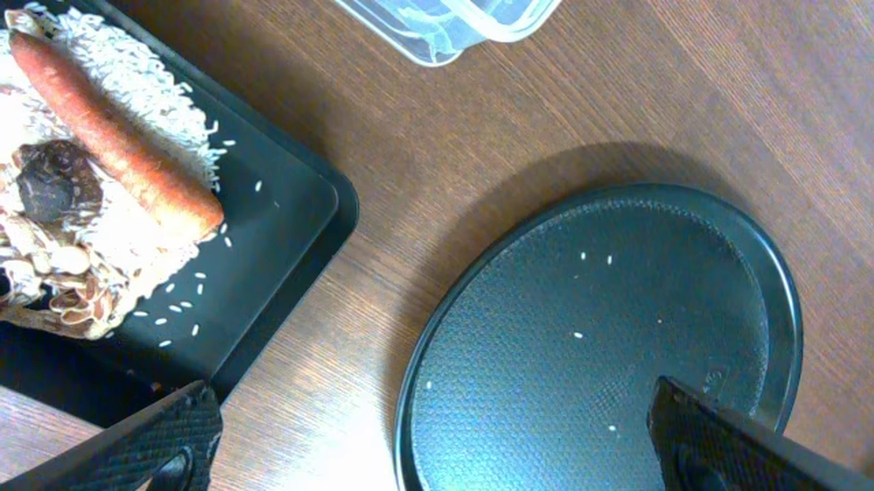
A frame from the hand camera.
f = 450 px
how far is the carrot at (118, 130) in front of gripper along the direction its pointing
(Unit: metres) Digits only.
0.153

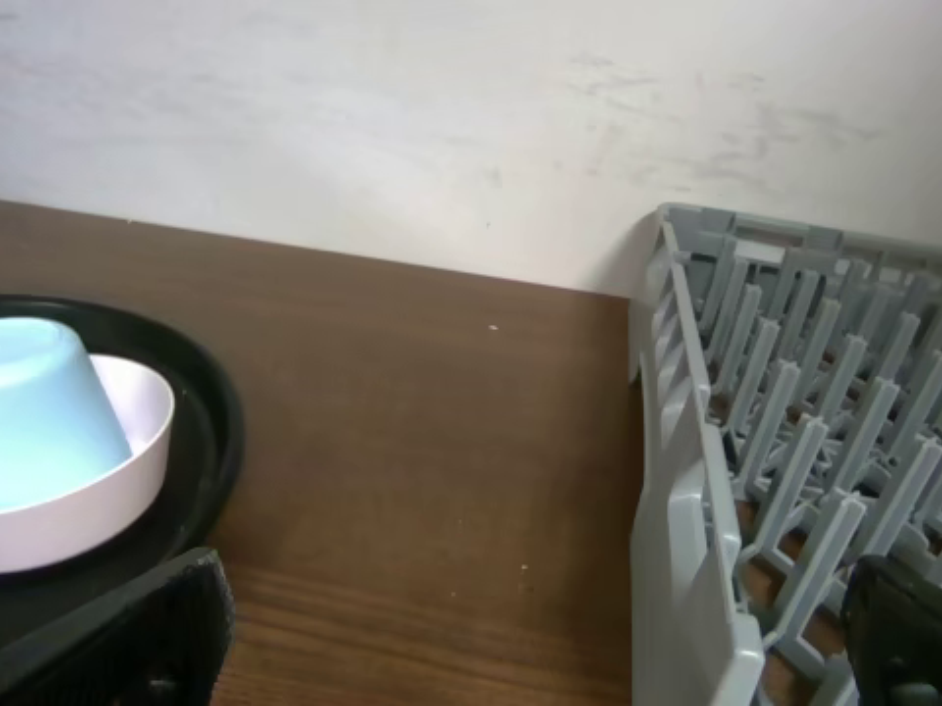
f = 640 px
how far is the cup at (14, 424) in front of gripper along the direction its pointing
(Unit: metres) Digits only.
0.148

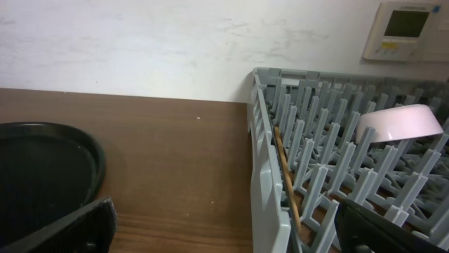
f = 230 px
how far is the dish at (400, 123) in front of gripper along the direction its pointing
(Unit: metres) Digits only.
0.236

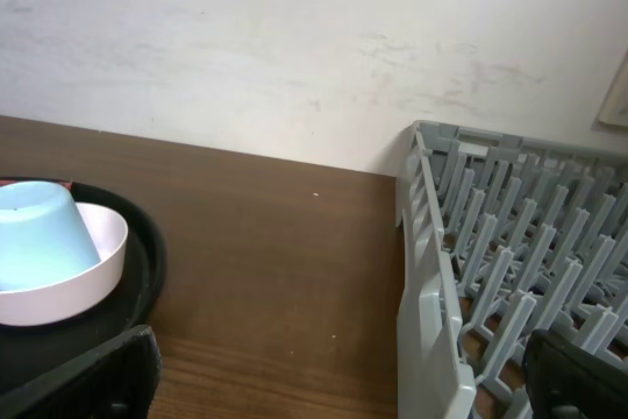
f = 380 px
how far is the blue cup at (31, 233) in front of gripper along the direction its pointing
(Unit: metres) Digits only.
0.150

